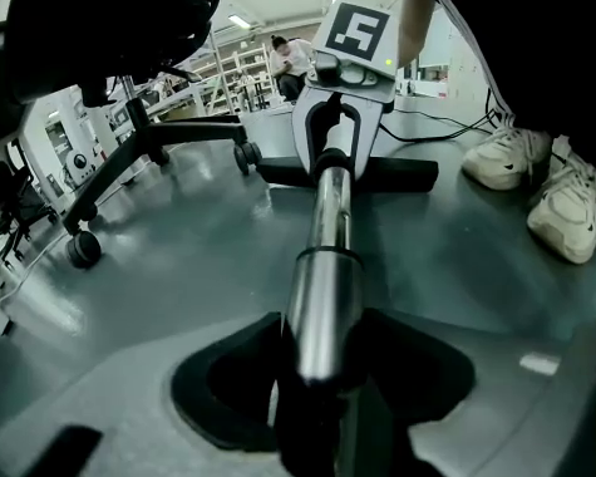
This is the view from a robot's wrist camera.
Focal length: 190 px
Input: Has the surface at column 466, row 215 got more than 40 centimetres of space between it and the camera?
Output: Nope.
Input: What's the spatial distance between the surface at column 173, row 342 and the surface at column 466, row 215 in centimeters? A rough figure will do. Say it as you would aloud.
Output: Thirty-five centimetres.
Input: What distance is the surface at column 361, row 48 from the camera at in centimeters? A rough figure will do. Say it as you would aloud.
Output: Fifteen centimetres.
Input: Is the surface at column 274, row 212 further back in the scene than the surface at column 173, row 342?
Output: Yep.
